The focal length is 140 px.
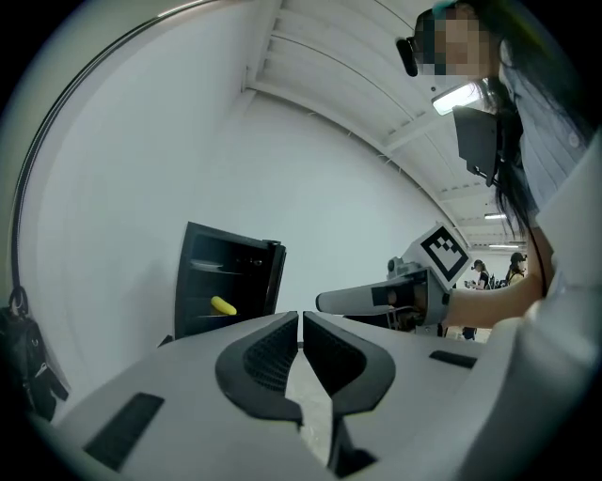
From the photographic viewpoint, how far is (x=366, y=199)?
1.680 m

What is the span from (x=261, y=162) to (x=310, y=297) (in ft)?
4.759

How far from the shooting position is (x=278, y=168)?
4.299ft

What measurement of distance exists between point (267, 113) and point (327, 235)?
155.5 cm

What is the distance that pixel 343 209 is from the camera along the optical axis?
1557mm

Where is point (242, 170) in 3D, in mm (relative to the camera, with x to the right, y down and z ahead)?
(-550, -649, 1185)

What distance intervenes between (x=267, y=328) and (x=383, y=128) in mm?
2419

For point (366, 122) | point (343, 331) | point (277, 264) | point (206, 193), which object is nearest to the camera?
point (343, 331)

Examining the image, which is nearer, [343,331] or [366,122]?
[343,331]

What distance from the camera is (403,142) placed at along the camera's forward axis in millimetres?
1441

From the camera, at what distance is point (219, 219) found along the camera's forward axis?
3.672 feet

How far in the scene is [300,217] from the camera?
1.384 m

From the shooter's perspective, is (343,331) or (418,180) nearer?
(343,331)

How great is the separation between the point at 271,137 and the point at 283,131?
170 millimetres

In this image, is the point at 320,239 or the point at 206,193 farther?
the point at 320,239

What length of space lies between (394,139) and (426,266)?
2.275 m

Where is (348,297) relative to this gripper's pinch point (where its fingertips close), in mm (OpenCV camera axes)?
(40, 5, 26)

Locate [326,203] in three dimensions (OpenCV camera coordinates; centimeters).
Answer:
(27.2, -39.7, 148.6)

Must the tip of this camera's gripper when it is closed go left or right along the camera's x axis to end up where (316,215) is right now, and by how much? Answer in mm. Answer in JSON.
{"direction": "right", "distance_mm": 146}

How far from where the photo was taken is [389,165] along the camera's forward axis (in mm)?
1880

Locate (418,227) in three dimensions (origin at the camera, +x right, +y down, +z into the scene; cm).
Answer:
(205.7, -21.9, 209.3)

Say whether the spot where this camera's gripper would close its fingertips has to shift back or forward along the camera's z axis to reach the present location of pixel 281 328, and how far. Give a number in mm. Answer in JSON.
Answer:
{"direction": "back", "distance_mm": 26}

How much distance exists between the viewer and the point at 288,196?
4.406ft

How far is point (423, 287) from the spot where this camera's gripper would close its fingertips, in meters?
0.113

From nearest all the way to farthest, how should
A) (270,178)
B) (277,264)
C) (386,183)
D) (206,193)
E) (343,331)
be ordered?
(343,331) → (277,264) → (206,193) → (270,178) → (386,183)

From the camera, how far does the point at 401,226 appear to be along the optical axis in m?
1.918

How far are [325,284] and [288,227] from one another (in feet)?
2.360
